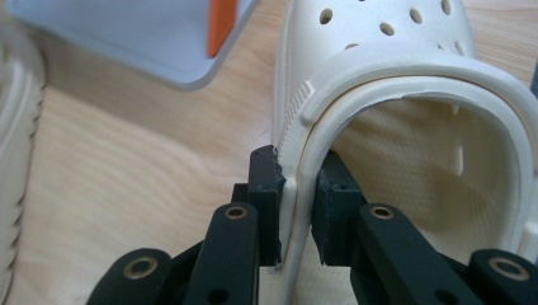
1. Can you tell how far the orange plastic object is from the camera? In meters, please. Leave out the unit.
0.210
